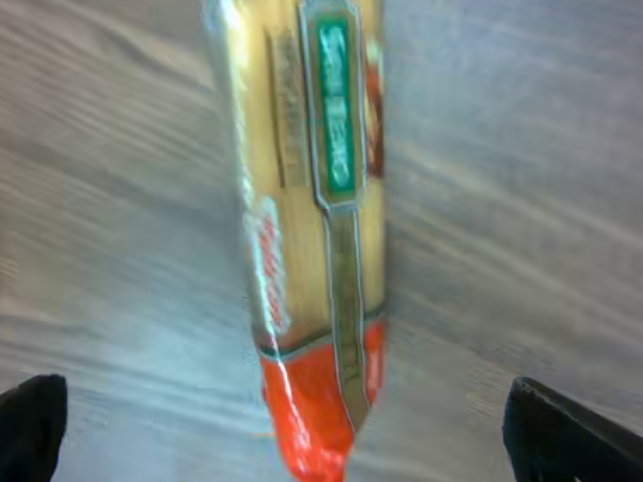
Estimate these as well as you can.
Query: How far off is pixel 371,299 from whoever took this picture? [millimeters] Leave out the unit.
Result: 200
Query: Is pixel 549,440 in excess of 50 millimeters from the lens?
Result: Yes
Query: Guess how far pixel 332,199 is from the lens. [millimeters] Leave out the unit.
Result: 177
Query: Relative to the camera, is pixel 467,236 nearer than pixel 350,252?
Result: No
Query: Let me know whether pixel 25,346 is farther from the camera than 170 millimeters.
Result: Yes
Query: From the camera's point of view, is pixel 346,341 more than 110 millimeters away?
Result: Yes
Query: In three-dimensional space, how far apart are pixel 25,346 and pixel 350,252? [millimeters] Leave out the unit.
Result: 210
